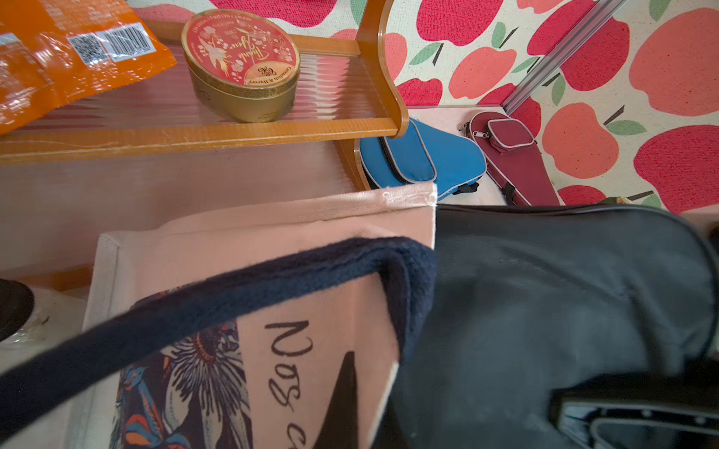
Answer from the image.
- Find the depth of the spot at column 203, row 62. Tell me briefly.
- 20.3 centimeters or so.
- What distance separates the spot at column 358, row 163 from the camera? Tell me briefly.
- 40.7 centimeters or so.
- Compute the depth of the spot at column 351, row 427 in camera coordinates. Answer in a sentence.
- The camera is 6.2 centimeters from the spot at column 351, row 427.
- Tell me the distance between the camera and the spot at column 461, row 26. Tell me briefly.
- Somewhere near 48.2 centimeters.
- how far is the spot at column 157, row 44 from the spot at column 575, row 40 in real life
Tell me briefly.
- roughly 82.6 centimeters
